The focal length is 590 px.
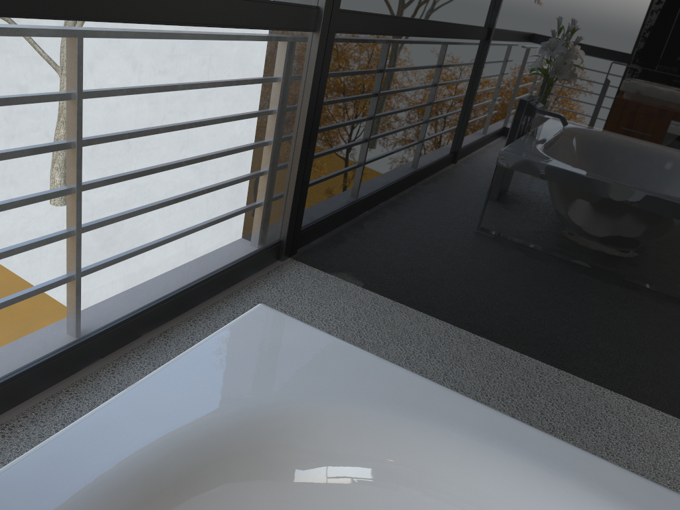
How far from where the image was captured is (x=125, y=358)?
1842mm

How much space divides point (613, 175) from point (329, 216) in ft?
3.69

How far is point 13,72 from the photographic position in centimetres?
264

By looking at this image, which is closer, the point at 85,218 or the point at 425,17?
the point at 425,17

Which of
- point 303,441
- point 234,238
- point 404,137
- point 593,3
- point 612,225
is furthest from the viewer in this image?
point 234,238

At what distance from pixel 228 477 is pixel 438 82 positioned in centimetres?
167

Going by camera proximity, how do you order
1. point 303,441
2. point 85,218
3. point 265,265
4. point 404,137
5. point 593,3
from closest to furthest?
point 303,441 < point 593,3 < point 404,137 < point 265,265 < point 85,218

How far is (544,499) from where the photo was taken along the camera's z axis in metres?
0.97

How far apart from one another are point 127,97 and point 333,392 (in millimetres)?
2503

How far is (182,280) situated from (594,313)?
3.61 metres

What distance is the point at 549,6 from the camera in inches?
76.0

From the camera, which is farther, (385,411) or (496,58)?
(496,58)

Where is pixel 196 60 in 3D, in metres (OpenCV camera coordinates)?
(-0.82, -1.09, 3.39)

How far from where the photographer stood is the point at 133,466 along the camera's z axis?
846 millimetres

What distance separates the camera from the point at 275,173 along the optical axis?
19.7 feet

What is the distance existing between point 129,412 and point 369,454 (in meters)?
0.40

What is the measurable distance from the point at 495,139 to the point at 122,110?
196cm

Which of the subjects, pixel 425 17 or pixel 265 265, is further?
pixel 265 265

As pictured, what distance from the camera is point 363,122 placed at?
7.71 ft

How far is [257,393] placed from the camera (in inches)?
40.8

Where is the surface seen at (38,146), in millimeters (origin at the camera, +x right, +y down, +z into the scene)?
(-2151, -733, 4206)

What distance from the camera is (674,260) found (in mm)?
1976

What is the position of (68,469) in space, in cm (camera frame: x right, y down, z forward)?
(-38, 31, 82)
